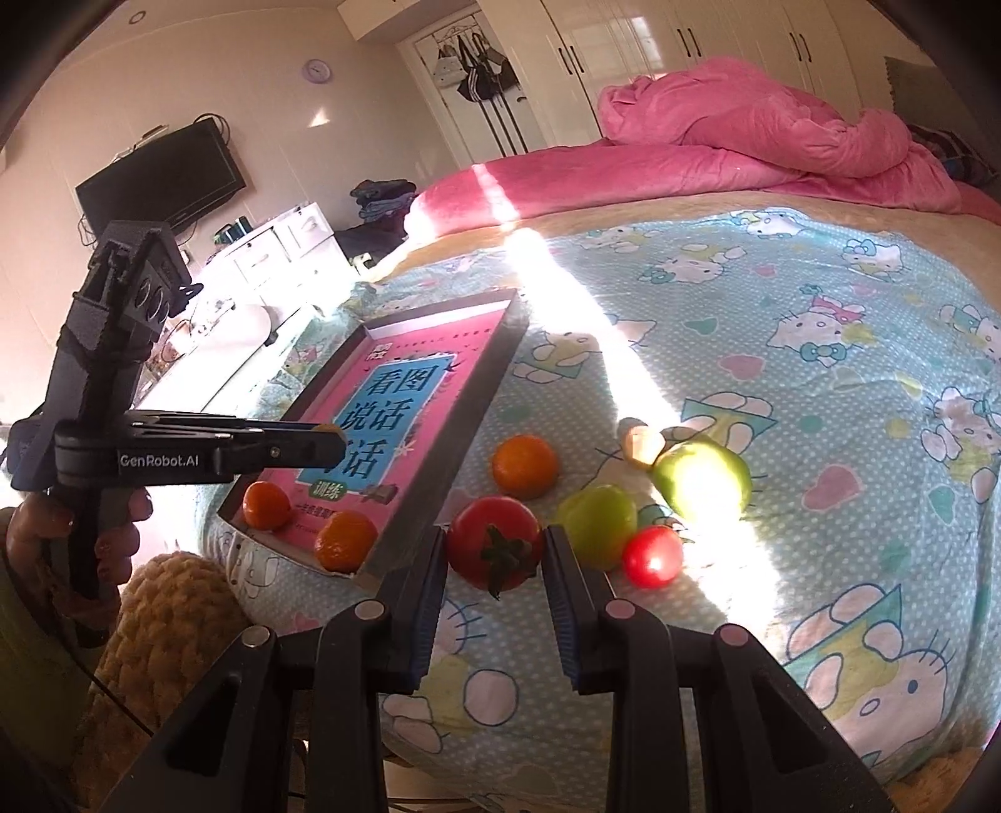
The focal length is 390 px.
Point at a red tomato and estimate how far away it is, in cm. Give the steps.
Location: (495, 537)
Edges: (459, 513), (534, 574)
Size in pixels = sqrt((534 - 459)^2 + (574 - 513)^2) = 97 px
Real size ≈ 2.9 cm
Distance = focal length * real size / size in pixels = 390 * 2.9 / 97 = 11.7 cm
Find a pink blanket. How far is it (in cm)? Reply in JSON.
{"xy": [679, 134], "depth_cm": 59.7}
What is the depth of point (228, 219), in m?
1.278
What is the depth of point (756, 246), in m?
0.338
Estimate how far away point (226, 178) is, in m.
1.141
